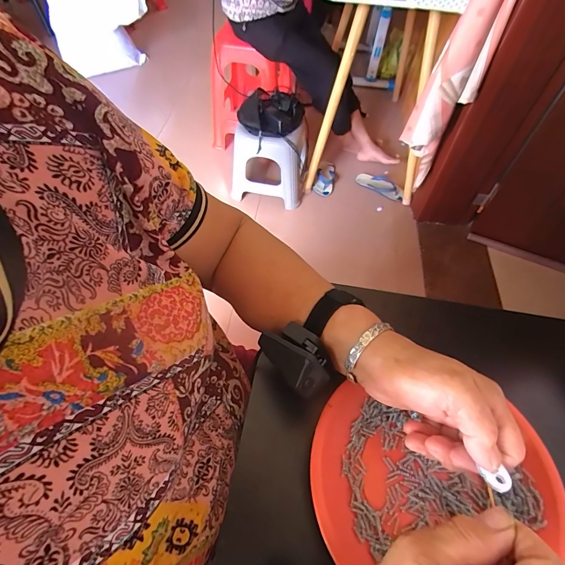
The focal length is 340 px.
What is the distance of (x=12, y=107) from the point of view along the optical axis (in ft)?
0.602

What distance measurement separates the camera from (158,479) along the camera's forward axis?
0.735ft

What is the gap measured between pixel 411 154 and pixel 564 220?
0.609m

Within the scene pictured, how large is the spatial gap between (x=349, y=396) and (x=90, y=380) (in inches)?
8.32

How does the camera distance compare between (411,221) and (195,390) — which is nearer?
(195,390)

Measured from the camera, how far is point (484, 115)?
108.5cm

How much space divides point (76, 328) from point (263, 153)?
124.6 cm

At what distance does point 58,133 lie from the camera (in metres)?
0.201

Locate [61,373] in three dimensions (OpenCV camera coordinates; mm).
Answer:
(-124, 51, 191)

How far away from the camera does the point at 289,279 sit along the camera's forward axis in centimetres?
31.7

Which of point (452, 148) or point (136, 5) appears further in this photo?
point (136, 5)

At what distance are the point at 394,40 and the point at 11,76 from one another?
260.5 cm

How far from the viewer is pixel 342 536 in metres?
0.258

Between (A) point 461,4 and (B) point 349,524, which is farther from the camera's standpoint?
(A) point 461,4

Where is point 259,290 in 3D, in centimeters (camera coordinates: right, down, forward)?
(-2.2, 0.8, 32.9)

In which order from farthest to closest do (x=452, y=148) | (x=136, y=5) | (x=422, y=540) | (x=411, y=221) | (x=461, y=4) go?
(x=136, y=5), (x=411, y=221), (x=452, y=148), (x=461, y=4), (x=422, y=540)

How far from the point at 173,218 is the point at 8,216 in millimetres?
124

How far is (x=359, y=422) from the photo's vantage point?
31.0cm

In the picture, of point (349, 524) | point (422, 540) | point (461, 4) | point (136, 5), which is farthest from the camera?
point (136, 5)

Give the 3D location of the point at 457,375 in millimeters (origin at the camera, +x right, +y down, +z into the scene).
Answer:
(112, 59, 217)

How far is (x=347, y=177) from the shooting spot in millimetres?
1683

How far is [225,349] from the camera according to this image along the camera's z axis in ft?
1.259

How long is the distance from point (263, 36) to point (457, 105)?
777 mm
